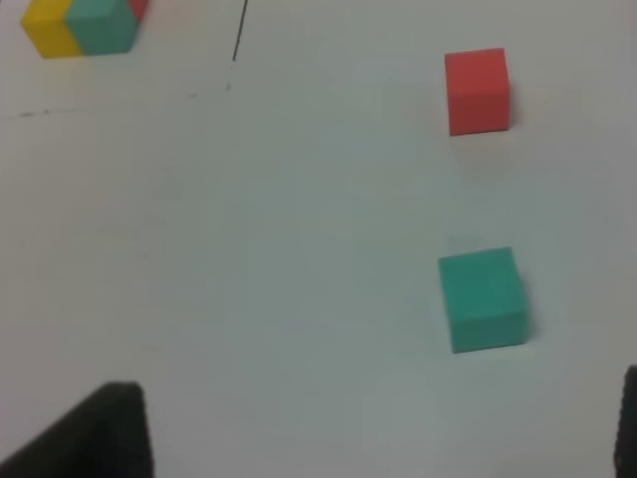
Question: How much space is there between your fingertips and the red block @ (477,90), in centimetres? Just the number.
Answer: 36.5

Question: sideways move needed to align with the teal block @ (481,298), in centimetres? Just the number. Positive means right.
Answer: +6.7

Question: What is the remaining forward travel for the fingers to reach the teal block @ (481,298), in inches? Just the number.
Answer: 8.9

